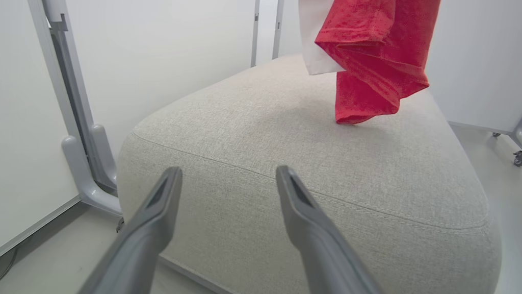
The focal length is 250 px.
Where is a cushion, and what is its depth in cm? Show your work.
Position in the image: (369, 147)
Opposite edges: (122, 146), (501, 253)
Size in pixels = sqrt((501 - 122)^2 + (253 - 146)^2) = 394 px
Real size: about 51.0 cm
Depth = focal length * real size / size in pixels = 250 * 51.0 / 394 = 32.4 cm
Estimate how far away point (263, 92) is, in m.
0.494
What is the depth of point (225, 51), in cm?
115.3
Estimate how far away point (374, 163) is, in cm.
29.9
